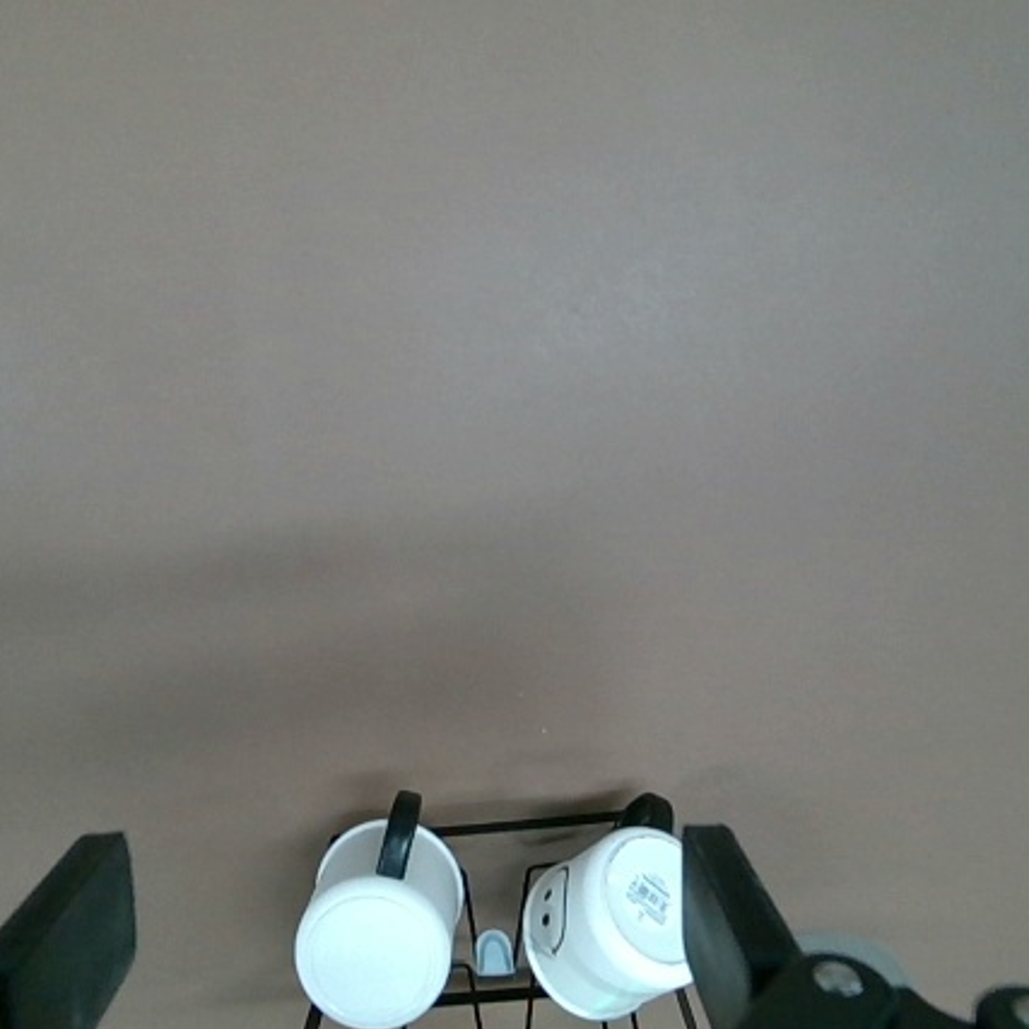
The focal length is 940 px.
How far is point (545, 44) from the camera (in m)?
0.59
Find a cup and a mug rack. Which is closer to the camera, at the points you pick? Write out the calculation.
Cup: at (377, 928), depth ≈ 51.2 cm
Mug rack: at (490, 994), depth ≈ 63.3 cm
Comparison: 51.2 < 63.3
Closer: cup
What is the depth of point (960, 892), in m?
0.66
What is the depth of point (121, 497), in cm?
63.2
